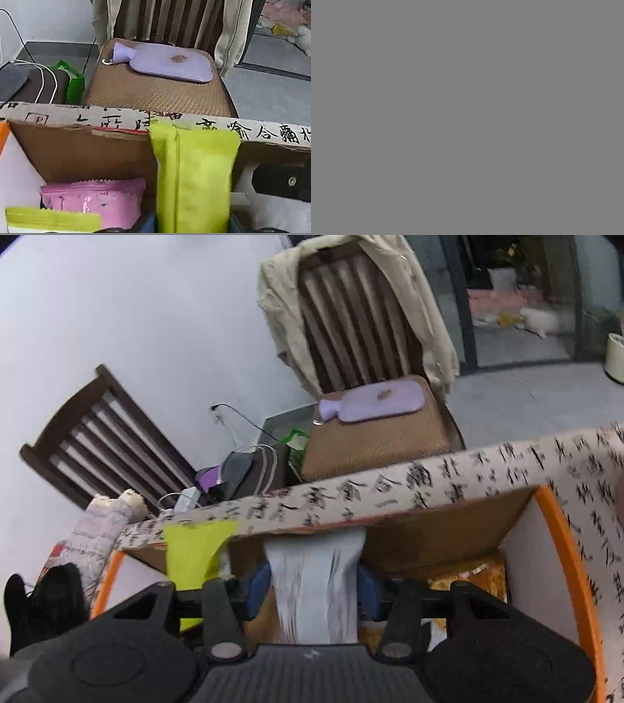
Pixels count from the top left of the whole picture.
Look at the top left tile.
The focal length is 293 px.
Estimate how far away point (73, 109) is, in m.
0.267
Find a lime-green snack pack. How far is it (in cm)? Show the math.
Pixel: (193, 198)
Edges: (155, 209), (229, 207)
Size in the image = √((229 - 155)² + (209 - 207)²) = 74 px
True size ≈ 3.7 cm
Distance from the camera = focal length · true size / size in the image = 293 · 3.7 / 74 = 14.7 cm
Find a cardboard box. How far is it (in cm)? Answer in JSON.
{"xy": [80, 152], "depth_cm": 17.5}
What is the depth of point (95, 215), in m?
0.161
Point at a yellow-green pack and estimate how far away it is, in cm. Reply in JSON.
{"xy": [49, 221], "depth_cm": 14.5}
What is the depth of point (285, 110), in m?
1.663
